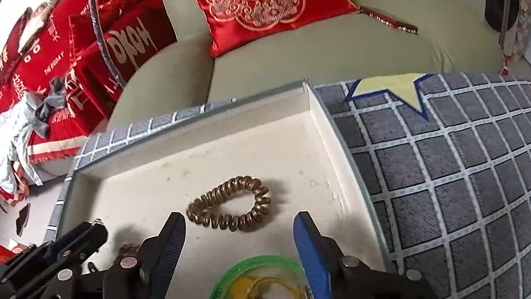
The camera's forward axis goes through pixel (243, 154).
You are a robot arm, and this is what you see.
Prompt: camera frame is x right, y down, z forward. where is the brown coil, in inches?
Response: (-1.1, 1.5, 6.6)

